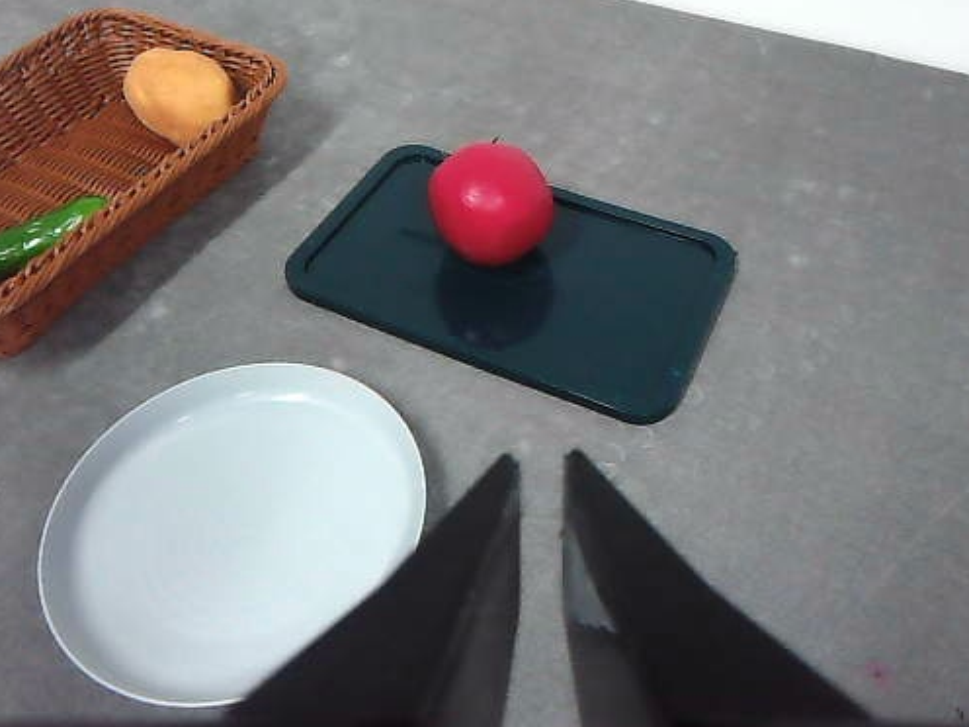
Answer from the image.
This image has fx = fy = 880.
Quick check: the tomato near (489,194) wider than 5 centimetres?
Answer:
Yep
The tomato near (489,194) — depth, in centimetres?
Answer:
Maybe 52.9 centimetres.
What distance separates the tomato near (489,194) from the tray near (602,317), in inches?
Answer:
About 4.1 inches.
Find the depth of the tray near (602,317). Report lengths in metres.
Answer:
Roughly 0.547 metres from the viewpoint.
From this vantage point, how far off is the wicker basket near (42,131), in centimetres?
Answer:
The wicker basket near (42,131) sits about 64.8 centimetres away.
